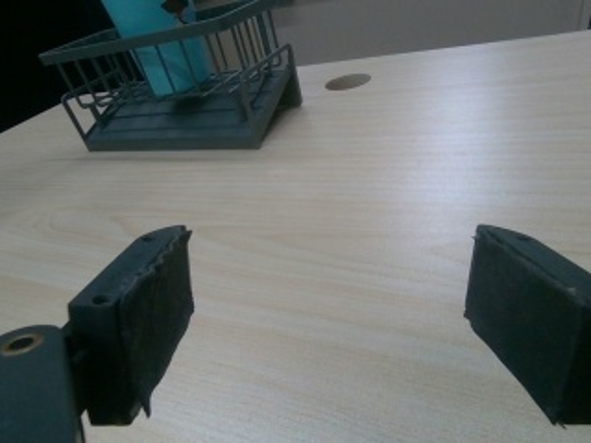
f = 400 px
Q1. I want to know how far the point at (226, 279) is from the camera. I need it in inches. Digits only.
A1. 8.6

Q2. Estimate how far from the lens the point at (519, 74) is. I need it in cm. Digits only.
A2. 35.0

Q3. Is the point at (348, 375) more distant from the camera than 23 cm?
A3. No.

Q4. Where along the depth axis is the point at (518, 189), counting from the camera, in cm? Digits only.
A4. 22.6

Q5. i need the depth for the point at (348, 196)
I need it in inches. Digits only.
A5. 10.2

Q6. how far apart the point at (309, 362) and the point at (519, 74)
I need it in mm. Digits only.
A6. 325

